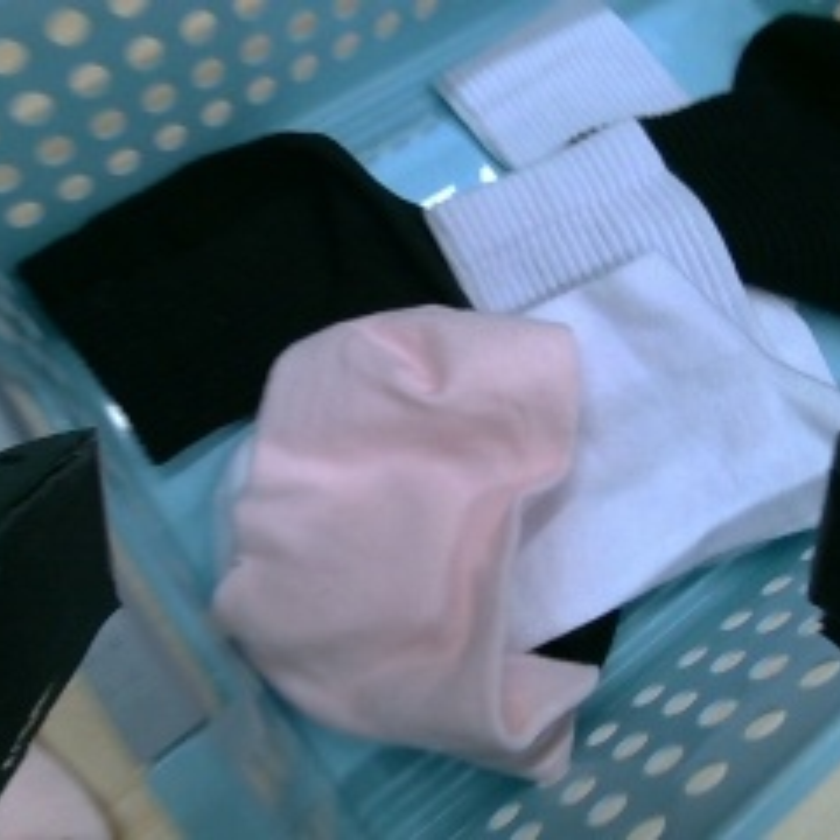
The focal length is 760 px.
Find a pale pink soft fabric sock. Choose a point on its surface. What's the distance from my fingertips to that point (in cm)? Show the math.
Where the fingertips would meet: at (460, 471), depth ~ 11.4 cm
Pale pink soft fabric sock: at (414, 439), depth ~ 18.6 cm
Forward = object depth - fingertip depth = 18.6 - 11.4 = 7.2 cm
Right of the fingertips ~ -0.5 cm
Down from the fingertips ~ -0.3 cm
Distance = sqrt(forward**2 + right**2 + down**2) = sqrt(7.2**2 + (-0.5)**2 + (-0.3)**2) = 7.2 cm
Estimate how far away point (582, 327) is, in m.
0.201
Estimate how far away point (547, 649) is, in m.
0.193
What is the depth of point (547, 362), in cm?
18.9
